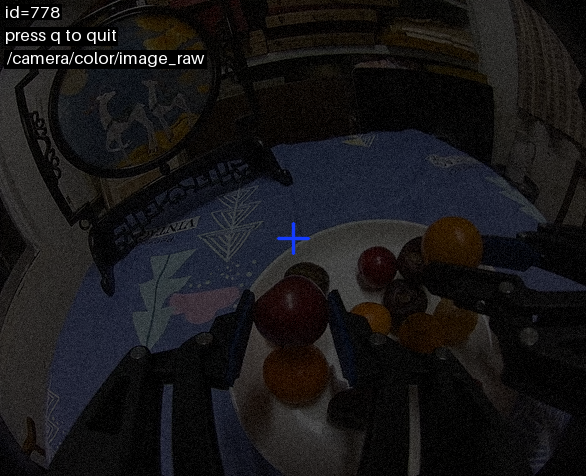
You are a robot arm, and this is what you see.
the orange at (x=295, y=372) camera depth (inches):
5
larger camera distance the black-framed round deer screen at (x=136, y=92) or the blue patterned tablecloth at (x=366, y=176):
blue patterned tablecloth
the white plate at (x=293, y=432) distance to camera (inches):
5
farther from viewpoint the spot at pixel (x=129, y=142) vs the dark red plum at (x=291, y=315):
spot at pixel (x=129, y=142)
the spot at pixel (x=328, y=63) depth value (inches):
34
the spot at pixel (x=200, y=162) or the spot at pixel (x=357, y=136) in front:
spot at pixel (x=200, y=162)
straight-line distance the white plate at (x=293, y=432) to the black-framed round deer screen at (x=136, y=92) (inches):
18
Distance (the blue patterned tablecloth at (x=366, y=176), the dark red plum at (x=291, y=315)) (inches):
13
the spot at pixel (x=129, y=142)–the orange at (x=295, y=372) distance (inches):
15
